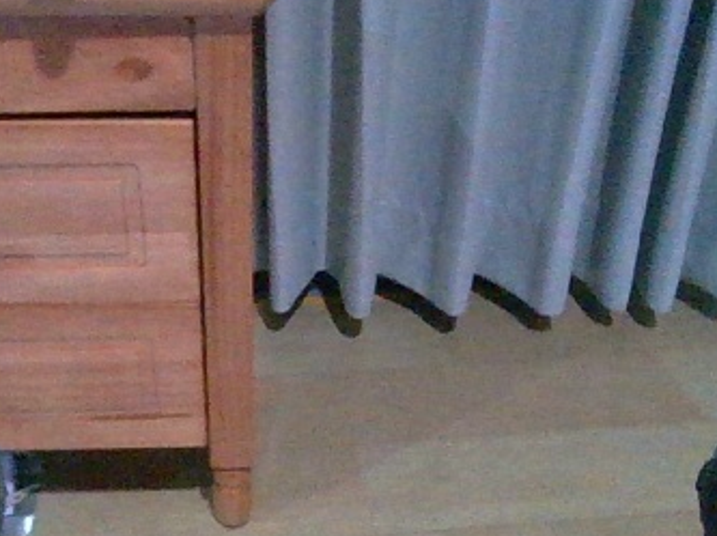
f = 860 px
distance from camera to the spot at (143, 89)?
57.5 cm from the camera.
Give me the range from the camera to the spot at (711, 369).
Approximately 107.4 cm.
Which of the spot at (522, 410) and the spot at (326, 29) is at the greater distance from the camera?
Looks like the spot at (522, 410).
